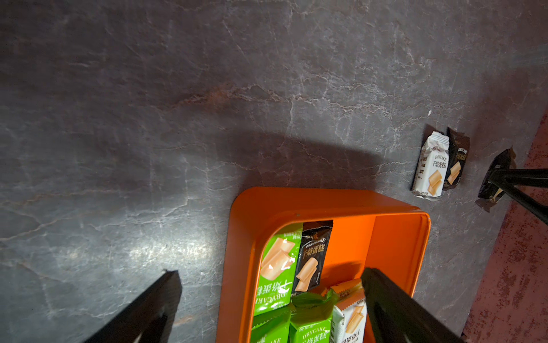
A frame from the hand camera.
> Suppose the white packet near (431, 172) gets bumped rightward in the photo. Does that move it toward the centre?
no
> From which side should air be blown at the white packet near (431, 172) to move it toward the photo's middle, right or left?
right
